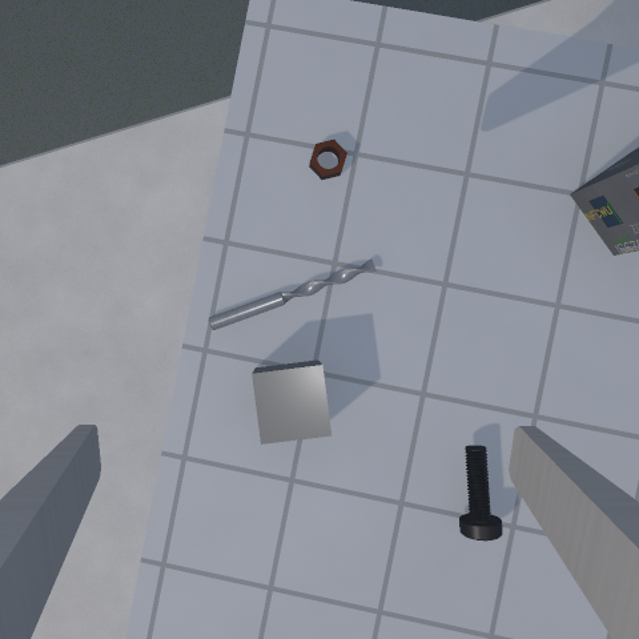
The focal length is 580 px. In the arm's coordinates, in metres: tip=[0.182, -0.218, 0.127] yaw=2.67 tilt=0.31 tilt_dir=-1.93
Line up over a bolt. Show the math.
Bolt: at (478, 499)
Spot straight below the gripper: (294, 384)
Gap right in the picture ≈ 0.085 m
Gap up in the picture ≈ -0.055 m
Picture right, in the arm's axes = (cos(yaw), sin(yaw)) = (cos(2.67), sin(2.67)) = (-0.891, 0.454)
Picture up, in the arm's axes = (-sin(yaw), cos(yaw)) = (-0.454, -0.891)
Move = gap right × picture right + gap up × picture up = 0.085 × (-0.891, 0.454) + (-0.055) × (-0.454, -0.891) = (-0.051, 0.088) m
Goal = tip + move = (0.182, -0.218) + (-0.051, 0.088) = (0.131, -0.130) m
Distance to move = √((-0.051)² + 0.088²) = 0.102 m
Lined up before moving (within 0.02 m)? 0.102 ≥ 0.02, so no
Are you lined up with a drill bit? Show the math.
Drill bit: at (285, 297)
Spot straight below the gripper: (294, 384)
Gap right in the picture ≈ -0.004 m
Gap up in the picture ≈ 0.039 m
Picture right, in the arm's axes = (cos(yaw), sin(yaw)) = (cos(2.67), sin(2.67)) = (-0.891, 0.454)
Picture up, in the arm's axes = (-sin(yaw), cos(yaw)) = (-0.454, -0.891)
Move = gap right × picture right + gap up × picture up = -0.004 × (-0.891, 0.454) + 0.039 × (-0.454, -0.891) = (-0.014, -0.037) m
Goal = tip + move = (0.182, -0.218) + (-0.014, -0.037) = (0.168, -0.255) m
Distance to move = √((-0.014)² + (-0.037)²) = 0.040 m
Lined up (within 0.02 m)? 0.040 ≥ 0.02, so no
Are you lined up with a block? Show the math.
Block: at (292, 402)
Spot straight below the gripper: (294, 384)
Gap right in the picture ≈ -0.001 m
Gap up in the picture ≈ -0.009 m
Picture right, in the arm's axes = (cos(yaw), sin(yaw)) = (cos(2.67), sin(2.67)) = (-0.891, 0.454)
Picture up, in the arm's axes = (-sin(yaw), cos(yaw)) = (-0.454, -0.891)
Move = gap right × picture right + gap up × picture up = -0.001 × (-0.891, 0.454) + (-0.009) × (-0.454, -0.891) = (0.005, 0.008) m
Goal = tip + move = (0.182, -0.218) + (0.005, 0.008) = (0.187, -0.210) m
Distance to move = √(0.005² + 0.008²) = 0.009 m
Lined up (within 0.02 m)? 0.009 < 0.02, so yes
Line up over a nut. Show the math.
Nut: at (332, 148)
Spot straight below the gripper: (294, 384)
Gap right in the picture ≈ 0.018 m
Gap up in the picture ≈ 0.112 m
Picture right, in the arm's axes = (cos(yaw), sin(yaw)) = (cos(2.67), sin(2.67)) = (-0.891, 0.454)
Picture up, in the arm's axes = (-sin(yaw), cos(yaw)) = (-0.454, -0.891)
Move = gap right × picture right + gap up × picture up = 0.018 × (-0.891, 0.454) + 0.112 × (-0.454, -0.891) = (-0.067, -0.092) m
Goal = tip + move = (0.182, -0.218) + (-0.067, -0.092) = (0.115, -0.310) m
Distance to move = √((-0.067)² + (-0.092)²) = 0.114 m
Lined up before moving (within 0.02 m)? 0.114 ≥ 0.02, so no
